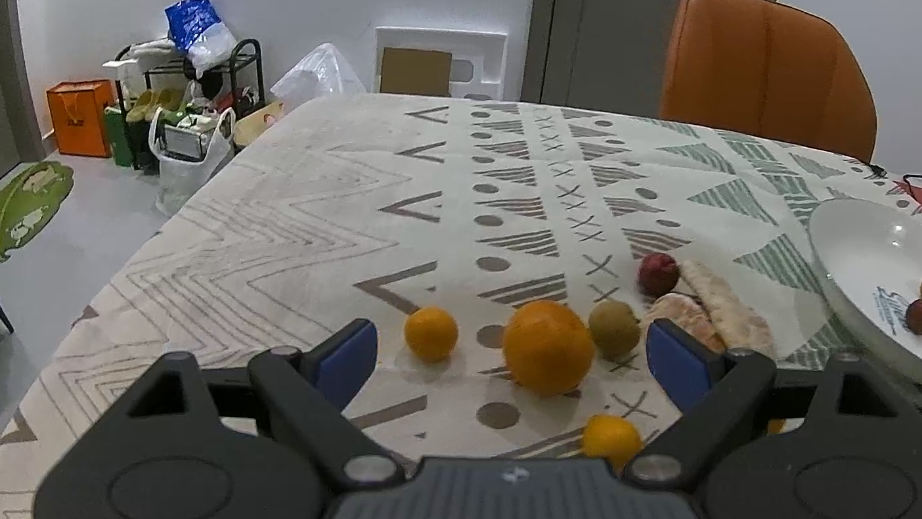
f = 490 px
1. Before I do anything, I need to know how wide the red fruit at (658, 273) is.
24 mm
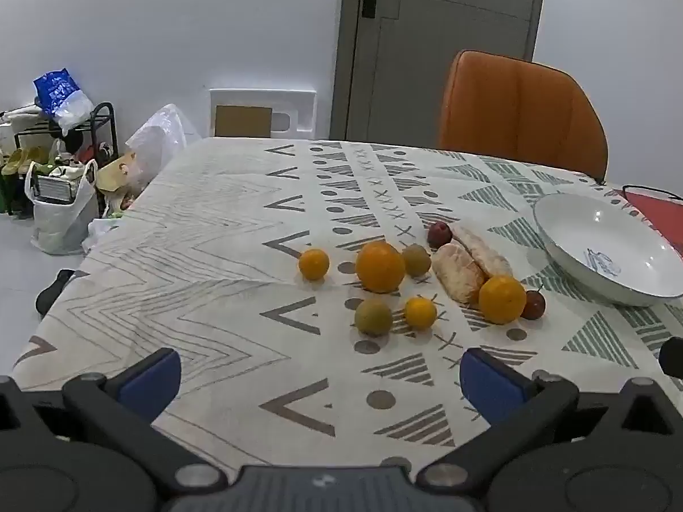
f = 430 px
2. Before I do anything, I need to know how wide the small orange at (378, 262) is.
41 mm
